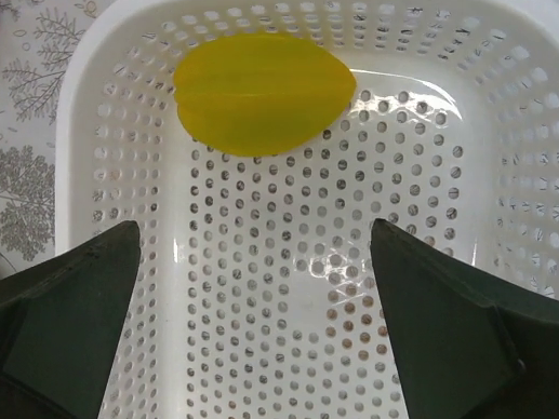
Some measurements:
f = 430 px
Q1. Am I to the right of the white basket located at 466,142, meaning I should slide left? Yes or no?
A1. No

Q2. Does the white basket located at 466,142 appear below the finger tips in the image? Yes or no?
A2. No.

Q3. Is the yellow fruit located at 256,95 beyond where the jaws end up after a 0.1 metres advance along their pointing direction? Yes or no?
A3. No

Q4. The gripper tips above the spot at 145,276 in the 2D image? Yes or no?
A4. Yes.

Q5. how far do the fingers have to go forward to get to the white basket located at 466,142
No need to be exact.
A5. About 0.09 metres.

